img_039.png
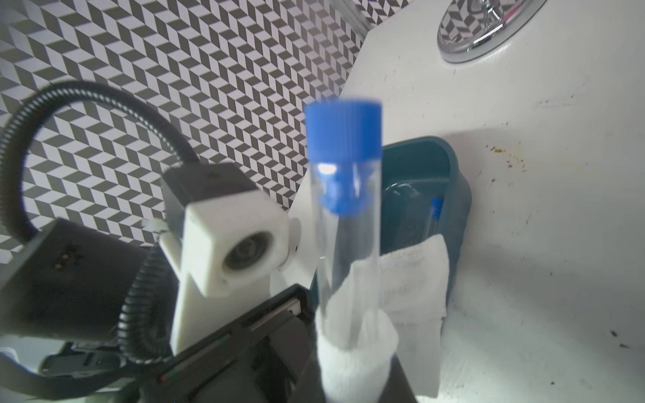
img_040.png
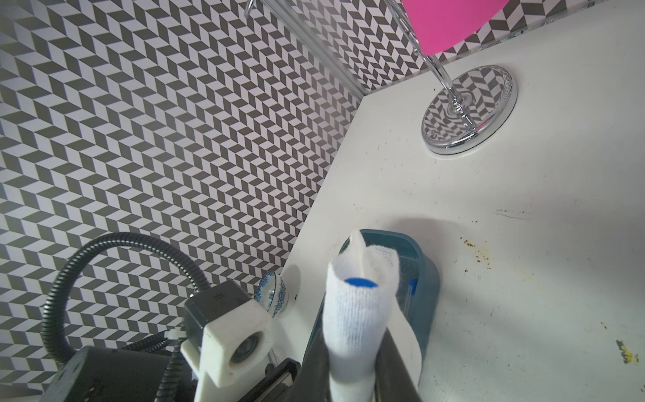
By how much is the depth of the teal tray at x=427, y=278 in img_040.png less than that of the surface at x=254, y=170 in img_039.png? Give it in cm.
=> 31.6cm.
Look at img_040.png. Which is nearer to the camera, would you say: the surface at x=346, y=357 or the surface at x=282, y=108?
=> The surface at x=346, y=357.
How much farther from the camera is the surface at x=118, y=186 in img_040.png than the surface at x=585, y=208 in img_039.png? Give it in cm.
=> 29.8cm.
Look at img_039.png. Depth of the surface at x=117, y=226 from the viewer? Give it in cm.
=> 47.7cm.
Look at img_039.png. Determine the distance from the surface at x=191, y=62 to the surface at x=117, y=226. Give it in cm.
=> 35.8cm.
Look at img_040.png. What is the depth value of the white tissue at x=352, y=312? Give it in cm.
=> 6.5cm.
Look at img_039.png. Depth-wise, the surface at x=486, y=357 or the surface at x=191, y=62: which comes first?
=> The surface at x=486, y=357.
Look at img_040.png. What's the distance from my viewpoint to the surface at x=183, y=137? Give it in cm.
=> 51.6cm.
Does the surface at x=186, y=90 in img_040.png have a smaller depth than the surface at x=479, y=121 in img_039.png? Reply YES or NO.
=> NO.
